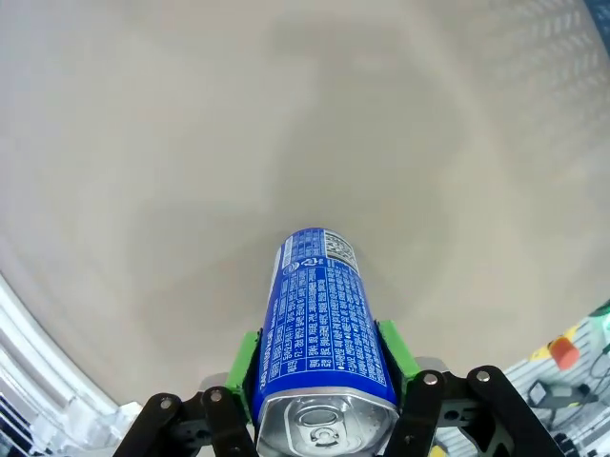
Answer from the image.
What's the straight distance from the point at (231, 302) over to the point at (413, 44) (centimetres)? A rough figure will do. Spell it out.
Twenty-two centimetres
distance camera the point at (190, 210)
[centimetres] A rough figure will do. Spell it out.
Twenty-three centimetres
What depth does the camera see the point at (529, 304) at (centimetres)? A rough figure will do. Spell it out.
Twenty-six centimetres
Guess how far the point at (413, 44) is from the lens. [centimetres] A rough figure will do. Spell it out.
Nineteen centimetres
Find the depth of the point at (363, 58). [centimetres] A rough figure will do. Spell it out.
Nineteen centimetres
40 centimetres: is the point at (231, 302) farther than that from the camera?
No
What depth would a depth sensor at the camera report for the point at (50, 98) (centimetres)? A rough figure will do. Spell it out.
Twenty centimetres
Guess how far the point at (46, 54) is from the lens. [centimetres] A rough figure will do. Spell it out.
Eighteen centimetres
